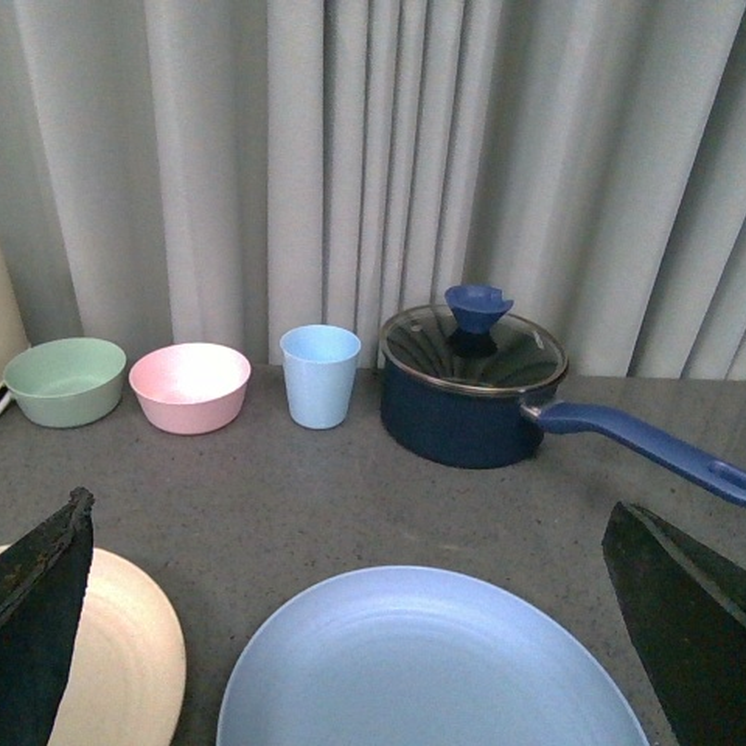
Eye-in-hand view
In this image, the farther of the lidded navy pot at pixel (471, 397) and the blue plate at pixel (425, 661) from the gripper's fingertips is the lidded navy pot.
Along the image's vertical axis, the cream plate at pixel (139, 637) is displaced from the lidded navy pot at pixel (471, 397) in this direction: down.
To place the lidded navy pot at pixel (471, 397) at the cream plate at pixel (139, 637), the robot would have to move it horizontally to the left in the image.
